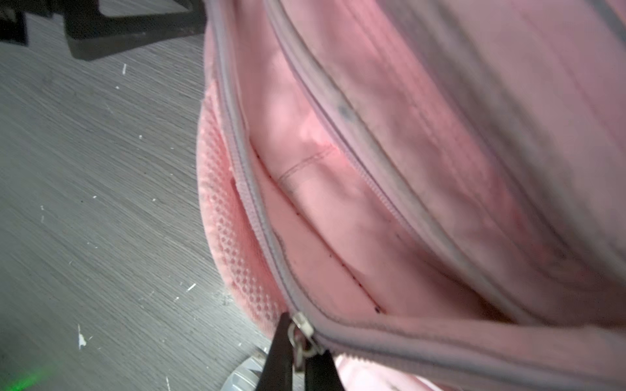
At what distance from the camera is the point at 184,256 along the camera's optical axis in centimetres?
19.0

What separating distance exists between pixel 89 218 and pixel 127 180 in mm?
56

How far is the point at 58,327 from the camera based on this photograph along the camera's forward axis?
0.21 meters

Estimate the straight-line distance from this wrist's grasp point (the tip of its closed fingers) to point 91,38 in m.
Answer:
0.16

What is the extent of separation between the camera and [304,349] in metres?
0.07

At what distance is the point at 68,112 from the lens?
226mm

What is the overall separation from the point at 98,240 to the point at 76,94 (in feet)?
0.47

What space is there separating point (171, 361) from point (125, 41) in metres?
0.22

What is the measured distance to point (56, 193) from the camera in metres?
0.22

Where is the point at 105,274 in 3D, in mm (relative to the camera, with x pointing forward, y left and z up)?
(206, 182, -68)

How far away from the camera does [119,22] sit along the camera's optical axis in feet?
0.38

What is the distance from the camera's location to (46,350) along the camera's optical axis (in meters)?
0.22

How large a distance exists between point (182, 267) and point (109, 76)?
19.4 centimetres

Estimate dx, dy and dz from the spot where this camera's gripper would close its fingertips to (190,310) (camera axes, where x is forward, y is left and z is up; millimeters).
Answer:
(91, 91, -40)

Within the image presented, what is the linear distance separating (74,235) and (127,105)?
13.1 cm

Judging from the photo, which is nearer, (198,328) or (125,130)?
(198,328)

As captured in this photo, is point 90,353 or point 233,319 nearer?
point 233,319

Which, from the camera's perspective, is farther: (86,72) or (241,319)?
(86,72)

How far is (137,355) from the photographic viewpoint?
19.4cm

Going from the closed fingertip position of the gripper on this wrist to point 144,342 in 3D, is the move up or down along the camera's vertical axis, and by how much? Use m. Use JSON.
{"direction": "down", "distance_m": 0.070}

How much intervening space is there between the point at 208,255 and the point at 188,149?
0.09 meters

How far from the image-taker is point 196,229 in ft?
0.62

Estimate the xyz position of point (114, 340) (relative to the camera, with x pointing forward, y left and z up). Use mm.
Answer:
(200, 169, -123)

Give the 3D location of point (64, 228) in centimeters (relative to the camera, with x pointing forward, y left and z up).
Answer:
(21.9, 23.6, -3.0)

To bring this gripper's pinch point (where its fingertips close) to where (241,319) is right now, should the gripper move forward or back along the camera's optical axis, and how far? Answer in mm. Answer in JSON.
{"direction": "forward", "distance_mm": 81}
